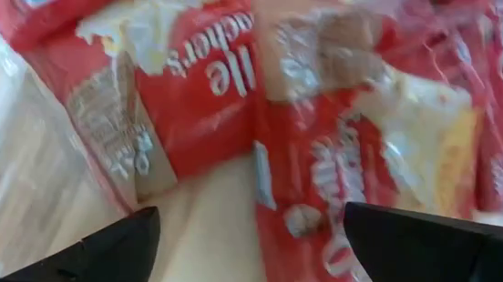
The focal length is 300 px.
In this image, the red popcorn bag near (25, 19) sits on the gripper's left.
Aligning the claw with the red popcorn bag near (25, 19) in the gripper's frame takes 3.2 inches left and 2.7 inches up.
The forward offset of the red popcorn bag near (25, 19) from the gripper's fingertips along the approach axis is 0.8 inches.
